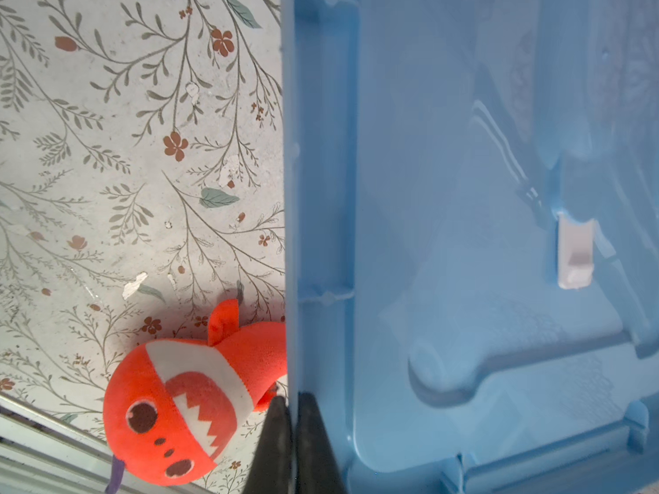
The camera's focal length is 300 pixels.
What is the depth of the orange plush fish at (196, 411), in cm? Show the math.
Physical size ≈ 11.0 cm
Opposite edges: (158, 340), (219, 455)
Apparent size = sqrt((219 - 158)^2 + (455 - 340)^2) = 130 px
Distance from the camera = focal length * physical size / apparent size = 300 * 11.0 / 130 = 25.4 cm
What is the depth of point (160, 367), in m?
0.244
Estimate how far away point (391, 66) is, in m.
0.093
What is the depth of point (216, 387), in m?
0.251
